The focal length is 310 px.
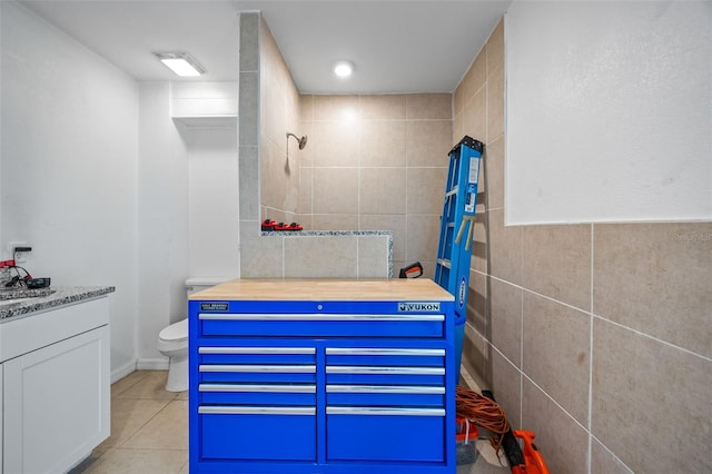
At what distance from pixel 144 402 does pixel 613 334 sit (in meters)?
2.90

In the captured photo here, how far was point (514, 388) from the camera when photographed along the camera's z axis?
1.79m

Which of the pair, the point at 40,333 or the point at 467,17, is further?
the point at 467,17

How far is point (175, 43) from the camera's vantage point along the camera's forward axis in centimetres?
233

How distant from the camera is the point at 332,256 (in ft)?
6.64

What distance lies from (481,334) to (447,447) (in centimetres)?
115

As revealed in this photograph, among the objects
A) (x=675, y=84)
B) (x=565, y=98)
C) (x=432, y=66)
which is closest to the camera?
(x=675, y=84)

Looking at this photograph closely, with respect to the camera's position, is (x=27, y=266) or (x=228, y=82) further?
(x=228, y=82)

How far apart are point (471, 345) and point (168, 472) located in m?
2.19

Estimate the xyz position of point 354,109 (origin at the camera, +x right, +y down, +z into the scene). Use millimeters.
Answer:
(-17, -1293, 3145)

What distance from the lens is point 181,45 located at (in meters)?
2.34

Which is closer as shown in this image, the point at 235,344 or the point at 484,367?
the point at 235,344

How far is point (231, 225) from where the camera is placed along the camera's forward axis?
126 inches

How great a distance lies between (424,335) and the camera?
140 centimetres

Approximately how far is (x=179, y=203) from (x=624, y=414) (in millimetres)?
3377

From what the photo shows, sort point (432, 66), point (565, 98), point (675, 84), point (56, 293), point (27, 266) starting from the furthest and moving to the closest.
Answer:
point (432, 66)
point (27, 266)
point (56, 293)
point (565, 98)
point (675, 84)

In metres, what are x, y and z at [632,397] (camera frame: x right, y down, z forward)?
(0.89, 0.52, 1.00)

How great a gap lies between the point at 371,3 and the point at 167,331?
276cm

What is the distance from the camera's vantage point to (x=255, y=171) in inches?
79.0

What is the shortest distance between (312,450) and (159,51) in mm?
2933

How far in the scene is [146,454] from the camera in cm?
176

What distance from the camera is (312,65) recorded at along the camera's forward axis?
2629 millimetres

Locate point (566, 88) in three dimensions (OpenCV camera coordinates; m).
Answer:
(0.92, -0.65, 1.36)
